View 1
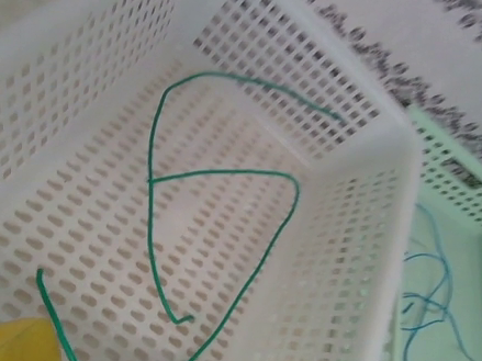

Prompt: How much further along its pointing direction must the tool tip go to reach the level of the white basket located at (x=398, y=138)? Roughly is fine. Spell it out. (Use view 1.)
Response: Thirty centimetres.

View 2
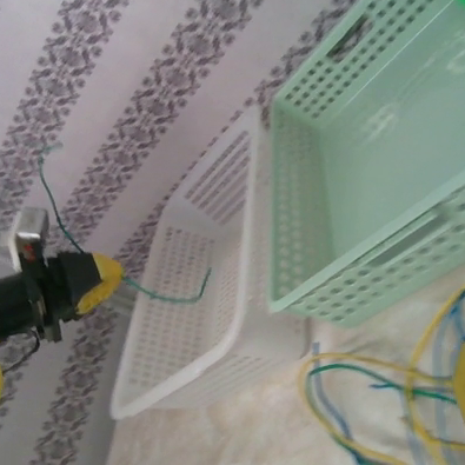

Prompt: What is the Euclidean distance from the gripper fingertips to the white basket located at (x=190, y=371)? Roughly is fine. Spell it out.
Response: Thirty-three centimetres.

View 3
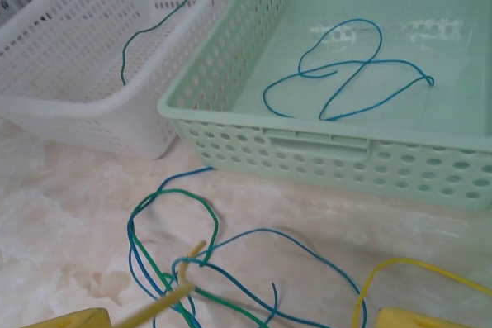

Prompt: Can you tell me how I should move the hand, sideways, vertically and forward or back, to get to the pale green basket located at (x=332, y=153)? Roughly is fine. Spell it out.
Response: Right six centimetres; up one centimetre; forward fifteen centimetres.

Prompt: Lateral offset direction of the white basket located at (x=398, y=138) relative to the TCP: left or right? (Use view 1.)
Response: Right.

